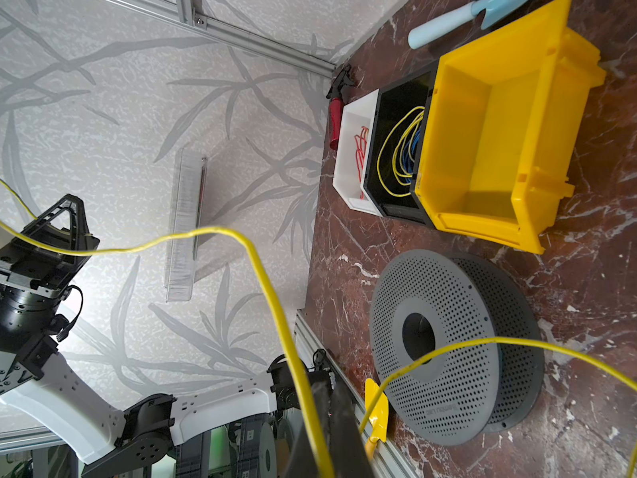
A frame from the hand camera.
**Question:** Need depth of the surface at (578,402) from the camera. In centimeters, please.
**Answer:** ~22.7 centimetres

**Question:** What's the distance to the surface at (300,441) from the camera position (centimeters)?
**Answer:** ~6.8 centimetres

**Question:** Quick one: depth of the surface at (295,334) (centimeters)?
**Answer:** ~92.5 centimetres

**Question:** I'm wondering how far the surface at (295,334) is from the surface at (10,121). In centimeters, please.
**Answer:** ~87.4 centimetres

